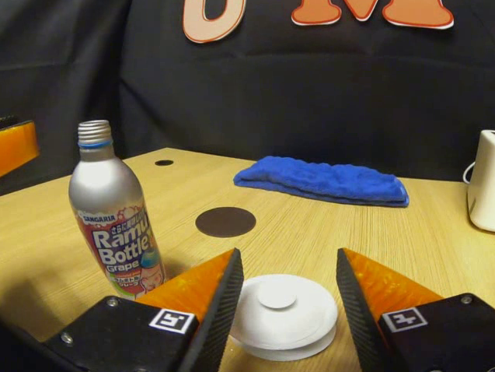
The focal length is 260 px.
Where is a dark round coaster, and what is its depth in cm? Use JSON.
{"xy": [226, 221], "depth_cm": 35.2}
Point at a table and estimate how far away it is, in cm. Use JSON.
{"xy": [425, 247], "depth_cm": 27.1}
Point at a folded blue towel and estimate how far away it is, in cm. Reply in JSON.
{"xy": [323, 181], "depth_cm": 43.9}
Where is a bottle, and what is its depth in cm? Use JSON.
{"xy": [113, 214], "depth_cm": 13.5}
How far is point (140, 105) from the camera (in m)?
0.697
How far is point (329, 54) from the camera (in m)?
0.472
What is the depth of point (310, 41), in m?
0.476
